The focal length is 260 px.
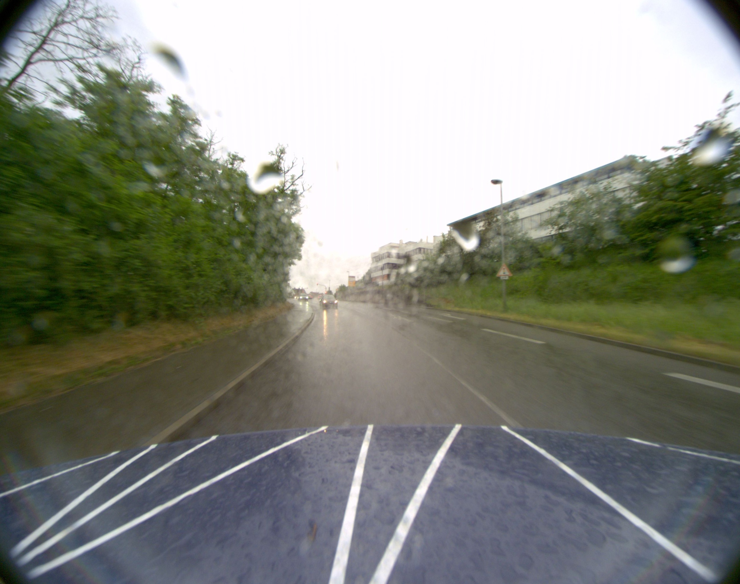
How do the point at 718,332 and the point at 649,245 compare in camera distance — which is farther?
the point at 649,245

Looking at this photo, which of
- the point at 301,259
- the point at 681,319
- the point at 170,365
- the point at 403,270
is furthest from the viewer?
the point at 403,270

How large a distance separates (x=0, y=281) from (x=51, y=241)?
1139mm

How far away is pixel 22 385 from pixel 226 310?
7.13 meters

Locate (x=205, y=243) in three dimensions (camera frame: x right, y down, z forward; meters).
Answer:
(-7.09, -2.18, 11.10)

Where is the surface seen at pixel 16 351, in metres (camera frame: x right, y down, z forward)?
(-5.65, 0.89, 4.14)

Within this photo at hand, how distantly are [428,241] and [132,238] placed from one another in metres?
68.5

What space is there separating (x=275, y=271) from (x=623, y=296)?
22.3 metres

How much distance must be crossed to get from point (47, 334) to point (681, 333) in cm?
1343

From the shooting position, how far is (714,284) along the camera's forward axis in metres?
10.5

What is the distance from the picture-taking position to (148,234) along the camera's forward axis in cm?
722

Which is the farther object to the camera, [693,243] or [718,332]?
[693,243]

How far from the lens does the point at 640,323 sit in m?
7.66

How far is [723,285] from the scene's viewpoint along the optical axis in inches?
351

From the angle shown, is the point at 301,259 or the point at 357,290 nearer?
the point at 301,259

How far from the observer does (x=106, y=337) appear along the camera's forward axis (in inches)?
219

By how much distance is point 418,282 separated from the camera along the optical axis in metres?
32.8

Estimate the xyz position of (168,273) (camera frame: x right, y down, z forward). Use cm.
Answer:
(-551, -59, 707)

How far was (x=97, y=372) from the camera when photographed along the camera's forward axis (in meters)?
4.62

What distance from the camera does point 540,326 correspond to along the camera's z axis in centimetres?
1006

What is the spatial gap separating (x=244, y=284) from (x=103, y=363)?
25.2 feet

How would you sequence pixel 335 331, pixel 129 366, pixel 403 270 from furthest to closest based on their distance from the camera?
pixel 403 270 → pixel 335 331 → pixel 129 366

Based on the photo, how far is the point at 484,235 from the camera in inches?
931
